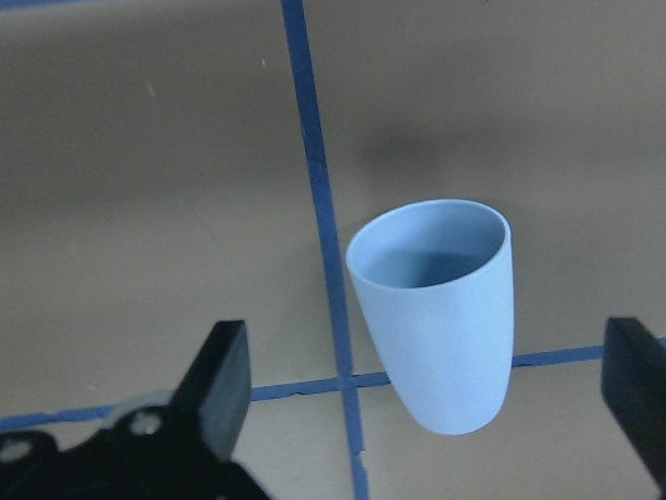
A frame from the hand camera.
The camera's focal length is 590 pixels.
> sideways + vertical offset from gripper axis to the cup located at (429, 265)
0.012 meters to the right, 0.034 meters down.
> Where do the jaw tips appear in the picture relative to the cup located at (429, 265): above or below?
Below.
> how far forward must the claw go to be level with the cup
Around 0.161 meters.
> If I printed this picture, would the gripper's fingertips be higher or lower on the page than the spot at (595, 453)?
Higher.
